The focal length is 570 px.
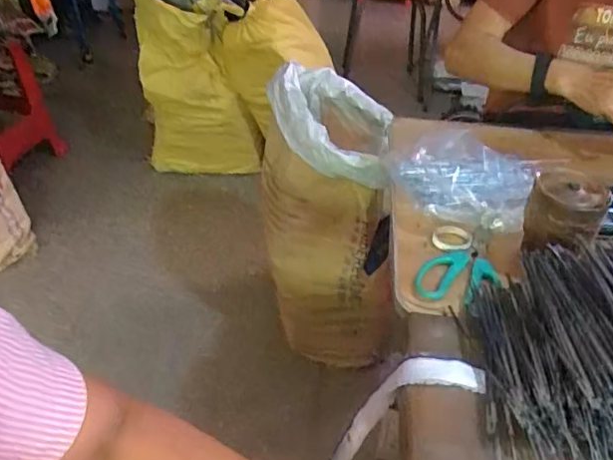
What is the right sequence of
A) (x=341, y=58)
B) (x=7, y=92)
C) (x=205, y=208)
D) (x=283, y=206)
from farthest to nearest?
(x=341, y=58)
(x=7, y=92)
(x=205, y=208)
(x=283, y=206)

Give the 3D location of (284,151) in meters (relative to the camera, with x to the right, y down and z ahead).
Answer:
(-0.043, -0.154, 1.125)

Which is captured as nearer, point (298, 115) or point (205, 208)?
point (298, 115)

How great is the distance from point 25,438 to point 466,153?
2.211 feet

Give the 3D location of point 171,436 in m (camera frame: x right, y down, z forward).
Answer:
(-0.085, 0.130, 0.371)

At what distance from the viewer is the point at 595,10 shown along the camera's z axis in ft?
3.191

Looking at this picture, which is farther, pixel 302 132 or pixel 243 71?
pixel 243 71

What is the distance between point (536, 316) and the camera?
0.557 m

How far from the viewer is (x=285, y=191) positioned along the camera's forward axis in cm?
116.0

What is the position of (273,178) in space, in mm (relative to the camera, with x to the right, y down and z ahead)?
(-67, -106, 1176)

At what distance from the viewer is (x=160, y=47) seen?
172.2cm

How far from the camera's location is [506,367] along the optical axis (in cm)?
53.6

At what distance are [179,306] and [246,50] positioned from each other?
0.702 m

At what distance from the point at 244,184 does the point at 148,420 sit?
147.4 cm

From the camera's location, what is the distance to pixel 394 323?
47.15 inches

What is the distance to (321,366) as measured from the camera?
132.4 cm

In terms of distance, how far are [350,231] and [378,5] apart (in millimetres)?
1637

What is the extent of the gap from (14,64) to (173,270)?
1206 millimetres

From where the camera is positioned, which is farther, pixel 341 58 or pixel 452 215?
pixel 341 58

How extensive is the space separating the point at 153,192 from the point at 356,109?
2.922 ft

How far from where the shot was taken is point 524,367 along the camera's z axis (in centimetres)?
52.7

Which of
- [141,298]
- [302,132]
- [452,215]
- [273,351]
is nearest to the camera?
[452,215]

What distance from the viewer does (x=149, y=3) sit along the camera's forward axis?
5.253 feet
